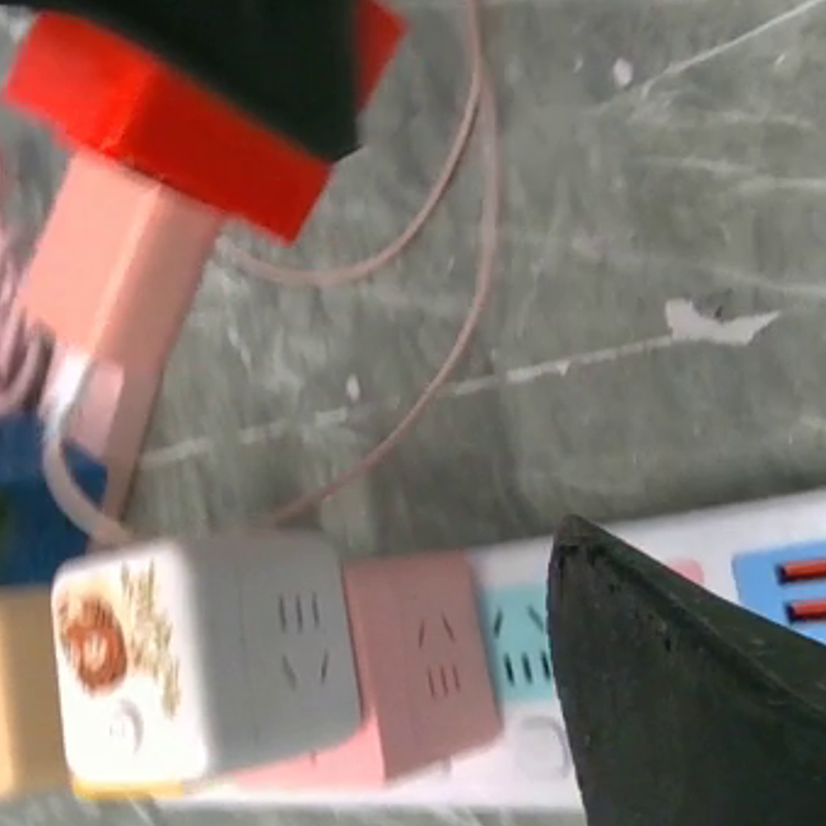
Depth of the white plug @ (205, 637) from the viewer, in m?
0.242 m
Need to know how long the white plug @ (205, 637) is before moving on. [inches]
3.0 in
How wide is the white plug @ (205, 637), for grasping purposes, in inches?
2.1 in
